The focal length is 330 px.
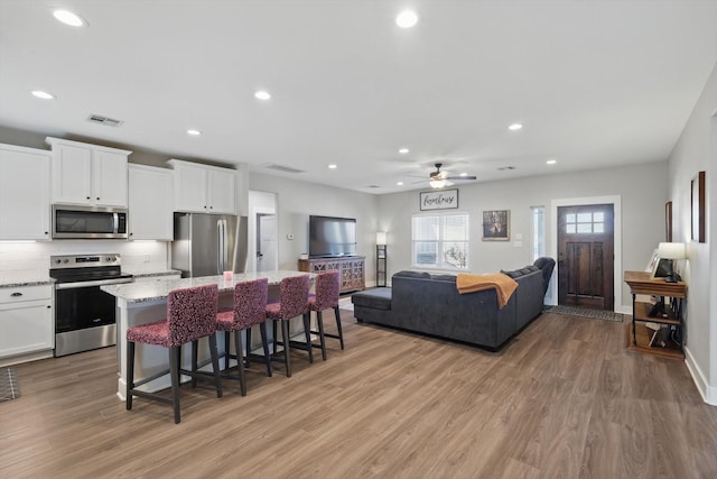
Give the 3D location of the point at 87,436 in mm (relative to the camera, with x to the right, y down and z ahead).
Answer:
(-1904, 1387, 2314)

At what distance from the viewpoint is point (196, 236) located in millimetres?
4926

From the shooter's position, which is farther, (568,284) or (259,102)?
(568,284)

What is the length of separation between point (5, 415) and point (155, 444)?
1453mm

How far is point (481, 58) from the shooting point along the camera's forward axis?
242 centimetres

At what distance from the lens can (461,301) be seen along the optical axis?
4184mm

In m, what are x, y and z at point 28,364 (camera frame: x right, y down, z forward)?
(-3.66, 1.38, 3.65)

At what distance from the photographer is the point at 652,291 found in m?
3.82

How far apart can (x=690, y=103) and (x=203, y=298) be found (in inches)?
192

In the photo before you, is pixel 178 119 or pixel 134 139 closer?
pixel 178 119

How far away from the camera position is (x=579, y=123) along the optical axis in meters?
3.77

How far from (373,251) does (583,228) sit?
508cm

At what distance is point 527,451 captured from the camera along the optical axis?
2152 millimetres

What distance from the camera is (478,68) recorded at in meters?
2.57

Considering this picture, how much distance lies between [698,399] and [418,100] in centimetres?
357

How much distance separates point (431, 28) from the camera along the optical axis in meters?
2.08

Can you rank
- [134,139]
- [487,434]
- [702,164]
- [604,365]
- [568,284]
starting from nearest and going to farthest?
[487,434] → [702,164] → [604,365] → [134,139] → [568,284]

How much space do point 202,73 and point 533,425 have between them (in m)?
3.74

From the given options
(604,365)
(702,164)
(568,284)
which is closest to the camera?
(702,164)

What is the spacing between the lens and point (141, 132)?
4078 millimetres

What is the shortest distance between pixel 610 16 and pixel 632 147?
3726 mm

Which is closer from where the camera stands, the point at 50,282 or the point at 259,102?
the point at 259,102

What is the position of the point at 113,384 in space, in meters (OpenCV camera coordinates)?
(-2.35, 1.39, 3.16)
